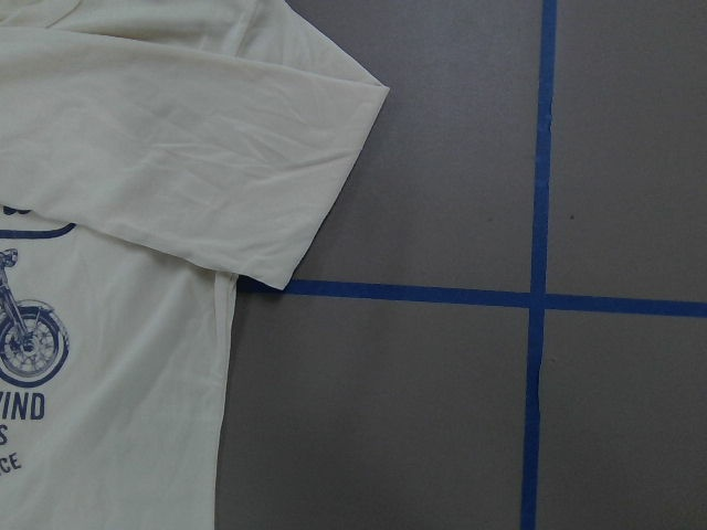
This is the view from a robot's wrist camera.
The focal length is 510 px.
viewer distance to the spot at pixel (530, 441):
32.9 cm
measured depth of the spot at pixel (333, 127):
33.5 cm
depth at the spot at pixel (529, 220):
34.0 cm
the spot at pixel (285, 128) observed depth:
33.5 cm
